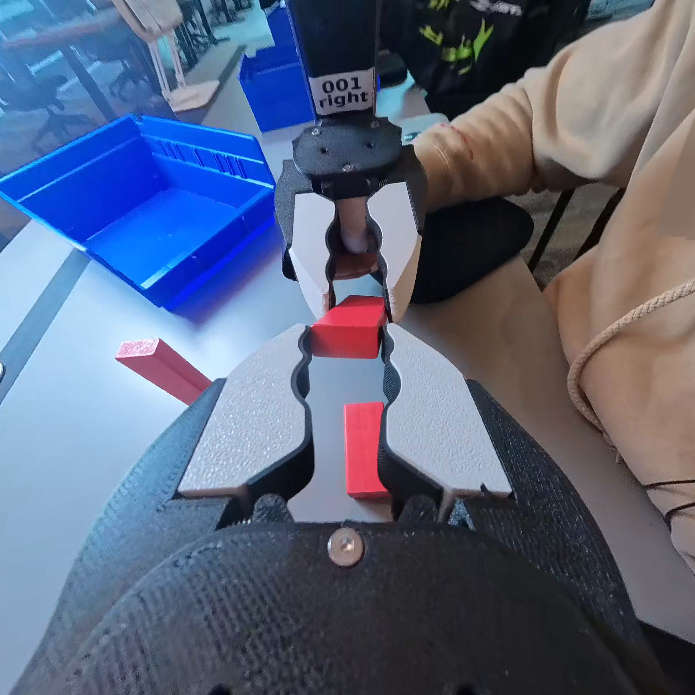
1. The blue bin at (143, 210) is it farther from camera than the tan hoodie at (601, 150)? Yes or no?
yes
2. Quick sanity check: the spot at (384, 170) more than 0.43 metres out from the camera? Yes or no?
no
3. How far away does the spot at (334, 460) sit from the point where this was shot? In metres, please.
about 0.228 metres
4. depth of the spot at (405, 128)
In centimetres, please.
about 50.9 centimetres
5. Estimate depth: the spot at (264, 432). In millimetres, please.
about 75 millimetres
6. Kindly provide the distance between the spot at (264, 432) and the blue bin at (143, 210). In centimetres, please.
about 57.0 centimetres
